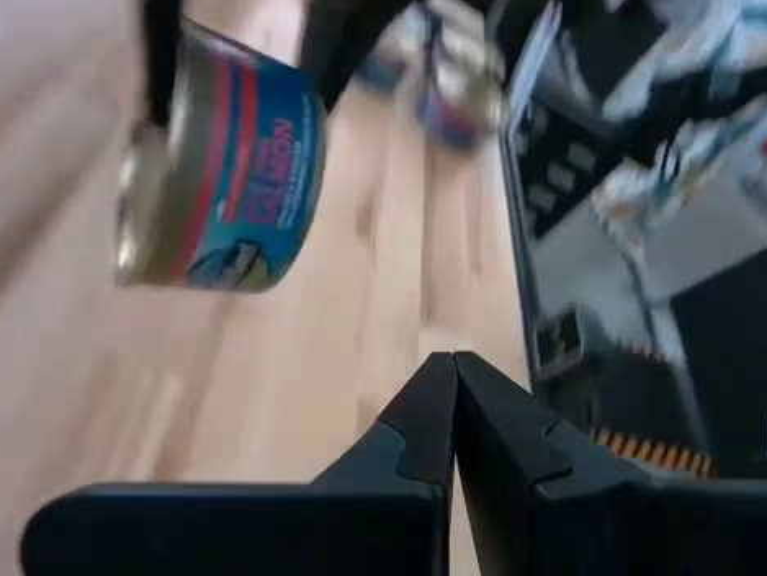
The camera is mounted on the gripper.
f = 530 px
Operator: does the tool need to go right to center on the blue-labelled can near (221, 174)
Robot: No.
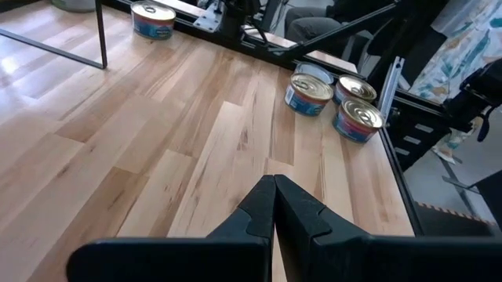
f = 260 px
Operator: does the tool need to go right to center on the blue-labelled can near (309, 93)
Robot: Yes.
